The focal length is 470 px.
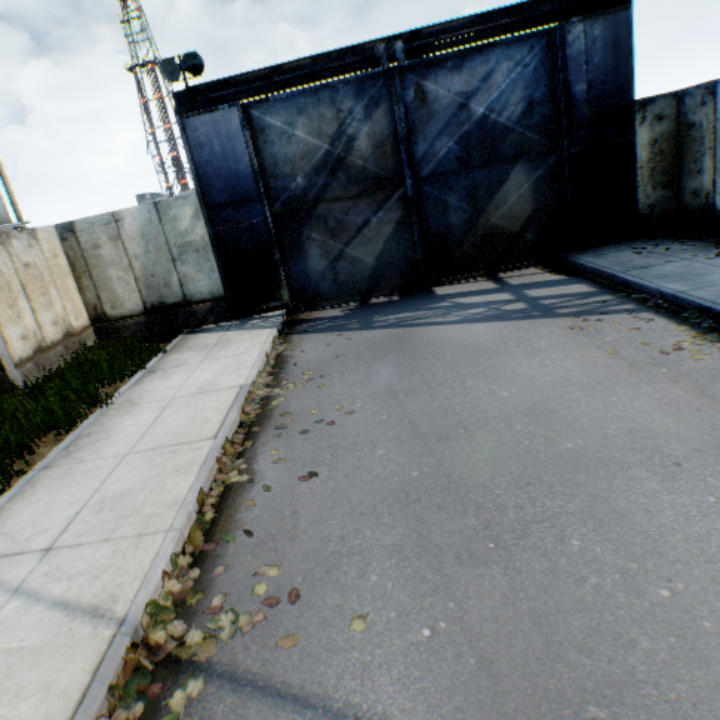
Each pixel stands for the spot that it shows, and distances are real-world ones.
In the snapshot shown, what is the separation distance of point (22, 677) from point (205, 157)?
11297mm

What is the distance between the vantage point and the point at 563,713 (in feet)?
10.0

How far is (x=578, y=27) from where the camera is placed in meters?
11.0

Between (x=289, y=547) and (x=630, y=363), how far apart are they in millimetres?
5306

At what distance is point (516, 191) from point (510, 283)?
2.53 metres

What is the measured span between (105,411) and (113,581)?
16.0ft

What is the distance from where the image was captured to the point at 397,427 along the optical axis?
6.47 meters

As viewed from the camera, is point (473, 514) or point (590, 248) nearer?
point (473, 514)

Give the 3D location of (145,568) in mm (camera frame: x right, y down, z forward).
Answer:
(-2032, 1951, 4477)

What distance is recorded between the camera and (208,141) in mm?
11608

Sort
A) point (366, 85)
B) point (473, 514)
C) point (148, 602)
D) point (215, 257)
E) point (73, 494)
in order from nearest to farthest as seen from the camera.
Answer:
point (148, 602) < point (473, 514) < point (73, 494) < point (366, 85) < point (215, 257)

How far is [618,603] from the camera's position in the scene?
3.64m

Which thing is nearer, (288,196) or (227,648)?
(227,648)

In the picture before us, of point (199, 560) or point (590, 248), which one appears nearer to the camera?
point (199, 560)

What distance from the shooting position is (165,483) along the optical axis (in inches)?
229

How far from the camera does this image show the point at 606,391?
637 cm

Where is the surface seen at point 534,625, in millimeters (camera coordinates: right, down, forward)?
(1211, 1861, 3583)

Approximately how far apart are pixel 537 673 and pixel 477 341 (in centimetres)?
610

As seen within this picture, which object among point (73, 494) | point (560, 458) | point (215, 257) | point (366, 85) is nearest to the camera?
point (560, 458)

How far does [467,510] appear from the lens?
478 centimetres

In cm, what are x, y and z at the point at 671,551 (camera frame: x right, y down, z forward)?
(240, 147, 397)

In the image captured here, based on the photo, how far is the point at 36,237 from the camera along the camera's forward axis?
11.4 m

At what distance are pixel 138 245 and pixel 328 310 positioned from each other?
554 cm
